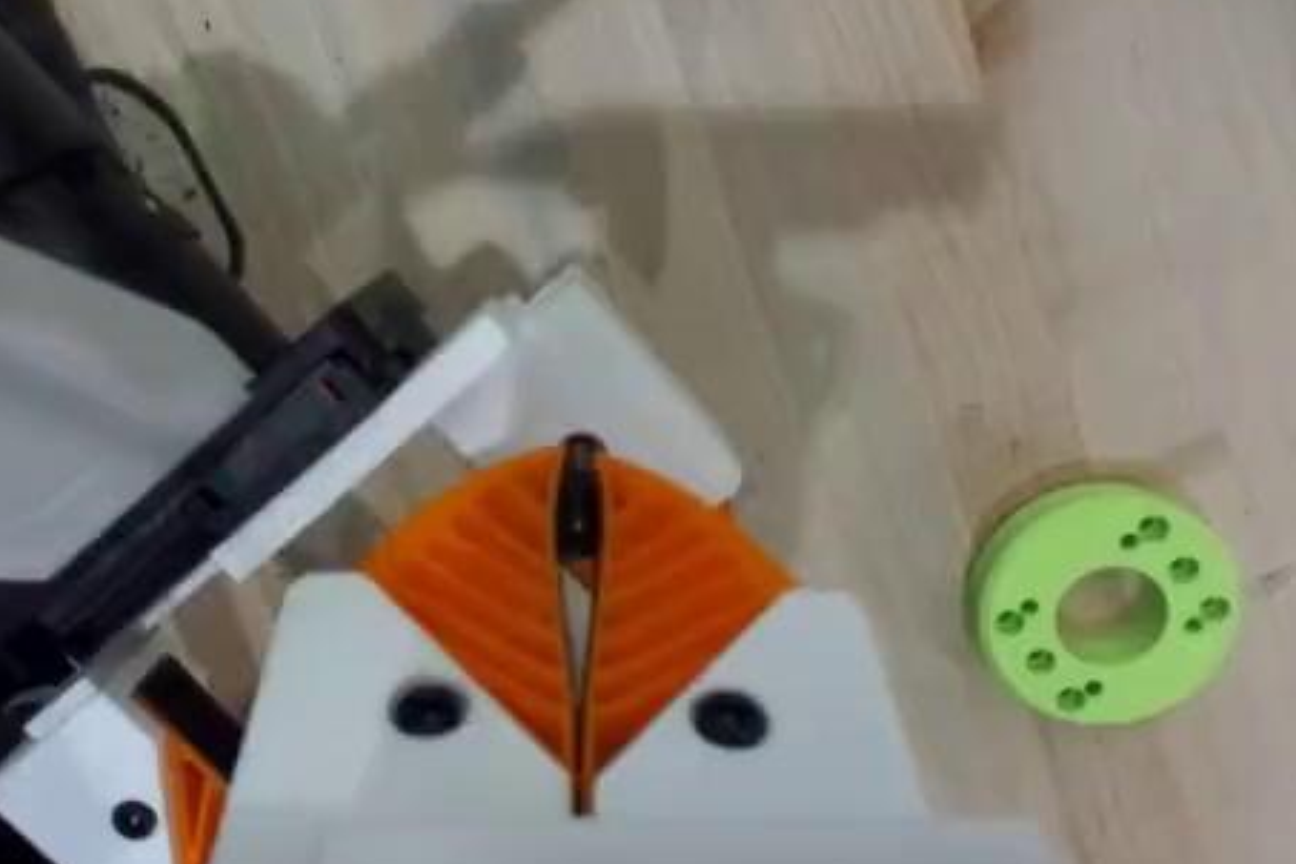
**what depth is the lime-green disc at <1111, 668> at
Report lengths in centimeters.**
36.0 cm

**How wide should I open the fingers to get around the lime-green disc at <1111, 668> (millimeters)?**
88 mm

